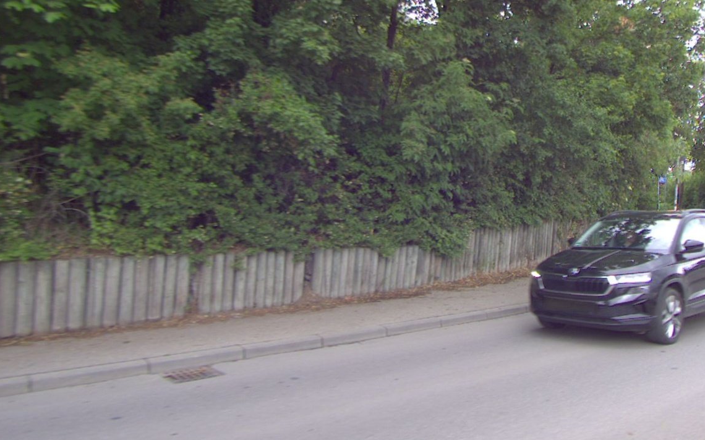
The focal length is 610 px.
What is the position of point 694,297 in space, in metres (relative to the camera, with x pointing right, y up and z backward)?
(4.47, -0.98, -7.61)

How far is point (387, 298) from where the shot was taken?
9655 millimetres

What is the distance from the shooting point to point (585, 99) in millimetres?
11909

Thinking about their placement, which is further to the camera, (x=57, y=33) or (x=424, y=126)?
(x=424, y=126)

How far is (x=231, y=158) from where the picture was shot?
8.25 metres

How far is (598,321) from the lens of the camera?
8.28 meters

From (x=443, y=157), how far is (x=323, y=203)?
244 centimetres

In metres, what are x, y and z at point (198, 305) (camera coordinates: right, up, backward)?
(-2.01, -1.08, -8.28)

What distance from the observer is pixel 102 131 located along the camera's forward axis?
7.22 metres

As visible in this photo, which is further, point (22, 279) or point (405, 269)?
point (405, 269)

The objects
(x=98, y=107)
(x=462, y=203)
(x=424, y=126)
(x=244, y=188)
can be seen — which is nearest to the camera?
(x=98, y=107)

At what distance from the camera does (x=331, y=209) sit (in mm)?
9645

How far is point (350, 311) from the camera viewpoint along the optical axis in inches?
337

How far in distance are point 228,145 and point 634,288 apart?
5495mm

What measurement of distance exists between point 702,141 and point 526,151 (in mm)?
37161

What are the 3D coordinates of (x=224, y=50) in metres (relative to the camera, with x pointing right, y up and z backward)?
(-1.55, 2.00, -7.61)

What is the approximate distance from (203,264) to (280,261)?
1212 millimetres

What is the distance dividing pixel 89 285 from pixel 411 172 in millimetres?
5489

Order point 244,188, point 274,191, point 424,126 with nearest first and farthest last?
point 244,188 → point 274,191 → point 424,126

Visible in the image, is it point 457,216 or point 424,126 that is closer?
point 424,126

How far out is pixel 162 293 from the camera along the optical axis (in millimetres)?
8023

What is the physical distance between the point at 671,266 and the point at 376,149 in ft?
15.6

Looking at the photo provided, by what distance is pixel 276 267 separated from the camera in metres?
9.05
